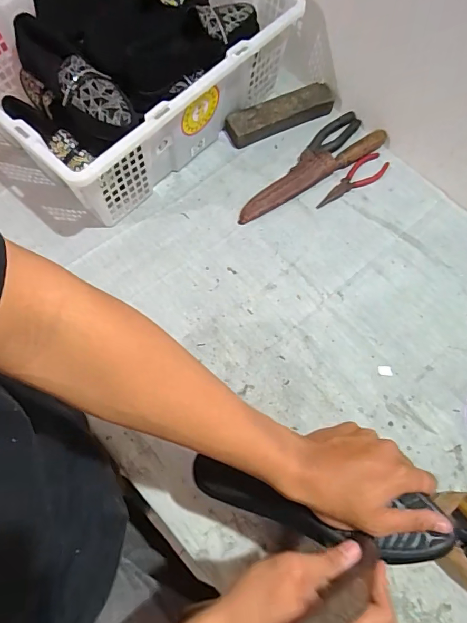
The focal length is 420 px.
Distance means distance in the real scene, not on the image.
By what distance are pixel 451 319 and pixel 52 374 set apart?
0.58 m

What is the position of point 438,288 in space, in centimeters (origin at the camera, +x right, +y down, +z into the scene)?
(32.0, -3.6, 65.8)

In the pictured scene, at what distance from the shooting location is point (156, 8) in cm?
67.6

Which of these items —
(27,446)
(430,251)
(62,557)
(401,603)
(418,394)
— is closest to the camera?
(27,446)

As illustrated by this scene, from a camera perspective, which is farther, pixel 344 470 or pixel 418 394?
pixel 418 394

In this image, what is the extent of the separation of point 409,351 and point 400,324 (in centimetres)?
4.3

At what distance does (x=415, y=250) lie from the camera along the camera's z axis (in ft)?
2.23

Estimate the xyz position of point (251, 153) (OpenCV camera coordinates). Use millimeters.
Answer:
(31, -280, 754)

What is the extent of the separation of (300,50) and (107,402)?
0.73 m

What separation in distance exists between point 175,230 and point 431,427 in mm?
486

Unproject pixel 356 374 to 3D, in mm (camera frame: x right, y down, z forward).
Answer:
(180, 92, 615)

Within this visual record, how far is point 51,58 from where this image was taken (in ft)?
2.29

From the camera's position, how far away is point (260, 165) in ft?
2.44

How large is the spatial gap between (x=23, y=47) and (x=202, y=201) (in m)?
0.36

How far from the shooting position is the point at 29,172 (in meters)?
0.74

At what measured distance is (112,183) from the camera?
0.62 metres

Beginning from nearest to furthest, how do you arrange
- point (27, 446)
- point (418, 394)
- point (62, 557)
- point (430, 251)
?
point (27, 446) < point (62, 557) < point (418, 394) < point (430, 251)

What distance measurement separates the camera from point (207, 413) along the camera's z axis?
1.040ft

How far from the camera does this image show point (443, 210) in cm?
70.1

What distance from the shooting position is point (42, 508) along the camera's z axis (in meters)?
0.36

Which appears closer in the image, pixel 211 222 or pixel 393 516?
pixel 393 516

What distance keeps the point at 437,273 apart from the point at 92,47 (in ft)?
2.10

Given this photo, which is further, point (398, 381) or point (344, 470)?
point (398, 381)
